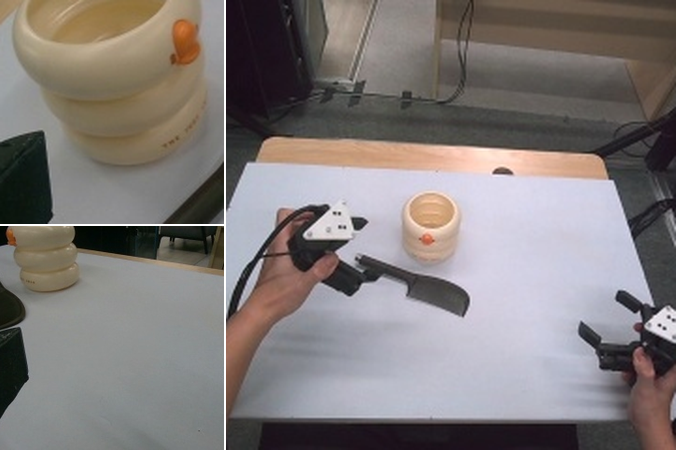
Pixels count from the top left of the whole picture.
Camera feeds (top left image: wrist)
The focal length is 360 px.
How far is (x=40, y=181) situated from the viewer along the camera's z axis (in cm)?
9.3

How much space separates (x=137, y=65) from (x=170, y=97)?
1.38 inches

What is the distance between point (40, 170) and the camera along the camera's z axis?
0.094m

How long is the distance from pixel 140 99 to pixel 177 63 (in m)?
0.027

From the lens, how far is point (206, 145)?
23.0 cm

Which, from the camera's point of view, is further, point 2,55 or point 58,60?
point 2,55

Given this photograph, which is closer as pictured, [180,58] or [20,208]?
[20,208]

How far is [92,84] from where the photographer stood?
0.575 feet

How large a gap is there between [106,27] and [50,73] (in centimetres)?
6.7

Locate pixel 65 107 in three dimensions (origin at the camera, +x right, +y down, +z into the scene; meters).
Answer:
(-0.025, -0.002, 0.203)

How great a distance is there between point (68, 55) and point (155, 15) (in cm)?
4.4

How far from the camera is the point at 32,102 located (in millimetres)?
298

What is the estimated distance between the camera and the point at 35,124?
0.282 meters

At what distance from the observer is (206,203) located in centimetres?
19.1

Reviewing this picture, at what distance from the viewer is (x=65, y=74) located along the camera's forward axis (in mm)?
176

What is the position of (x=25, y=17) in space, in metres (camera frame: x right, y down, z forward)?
(-0.043, -0.048, 0.194)
